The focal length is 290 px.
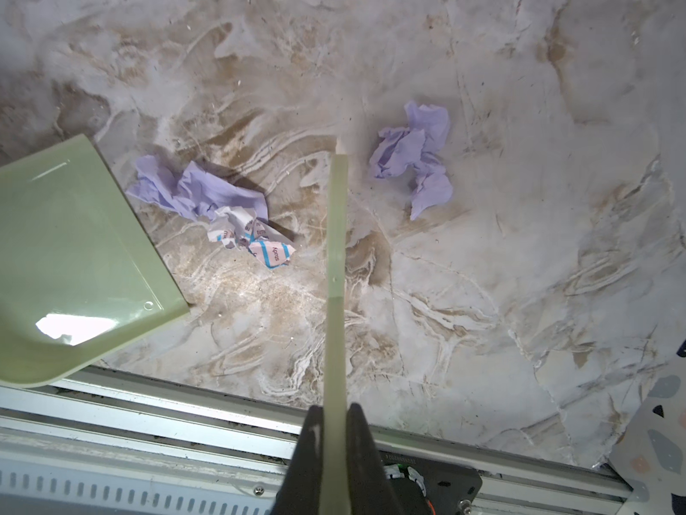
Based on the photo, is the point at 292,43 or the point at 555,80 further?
the point at 555,80

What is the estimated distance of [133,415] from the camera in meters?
0.25

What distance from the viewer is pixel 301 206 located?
22.0cm

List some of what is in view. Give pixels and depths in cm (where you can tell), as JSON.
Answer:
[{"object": "lavender scrap", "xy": [197, 192], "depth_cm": 20.3}, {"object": "sweeping stick", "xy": [337, 268]}, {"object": "metal rail", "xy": [151, 401], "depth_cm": 24.8}, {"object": "printed white scrap", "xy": [251, 236], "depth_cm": 21.4}]

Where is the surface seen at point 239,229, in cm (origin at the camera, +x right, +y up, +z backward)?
(-7.7, 1.9, -21.2)

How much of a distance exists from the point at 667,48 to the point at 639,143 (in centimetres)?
6.3

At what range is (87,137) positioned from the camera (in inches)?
7.39

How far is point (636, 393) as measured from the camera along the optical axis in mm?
321

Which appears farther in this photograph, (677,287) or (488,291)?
(677,287)

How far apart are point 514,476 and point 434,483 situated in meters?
0.14

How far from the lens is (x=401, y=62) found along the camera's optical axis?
0.665ft

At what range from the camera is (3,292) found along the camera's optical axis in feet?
0.65

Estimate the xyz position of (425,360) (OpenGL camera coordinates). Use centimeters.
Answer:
(7.6, -9.0, -27.4)

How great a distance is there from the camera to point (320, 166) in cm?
21.4

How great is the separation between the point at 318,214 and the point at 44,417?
288mm

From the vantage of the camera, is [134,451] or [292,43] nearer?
[292,43]

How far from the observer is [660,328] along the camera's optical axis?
0.987 ft

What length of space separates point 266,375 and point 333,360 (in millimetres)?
187
